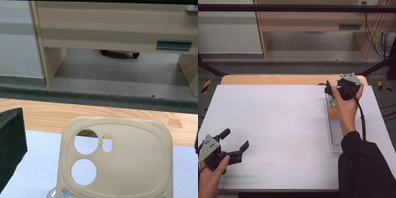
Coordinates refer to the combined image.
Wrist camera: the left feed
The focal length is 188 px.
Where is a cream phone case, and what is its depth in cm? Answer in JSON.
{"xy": [114, 166], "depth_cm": 13.1}
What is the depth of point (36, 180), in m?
0.225
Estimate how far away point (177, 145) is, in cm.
27.1
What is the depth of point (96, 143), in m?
0.270
